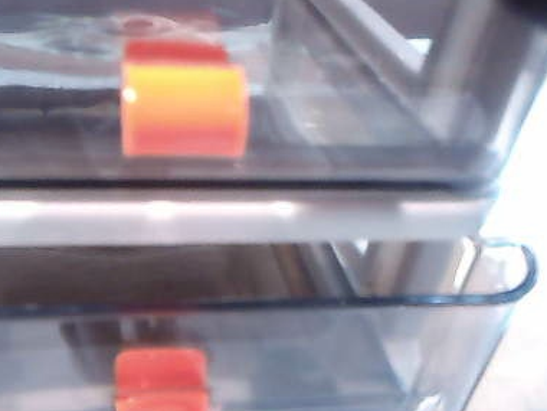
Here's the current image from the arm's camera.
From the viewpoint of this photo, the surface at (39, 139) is 93 mm away.
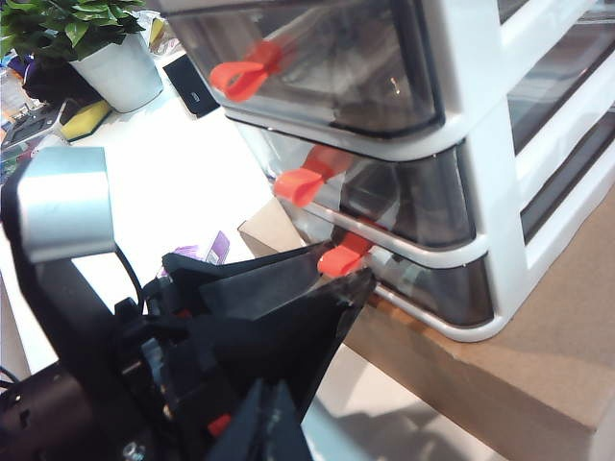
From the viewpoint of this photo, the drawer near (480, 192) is 135 mm away.
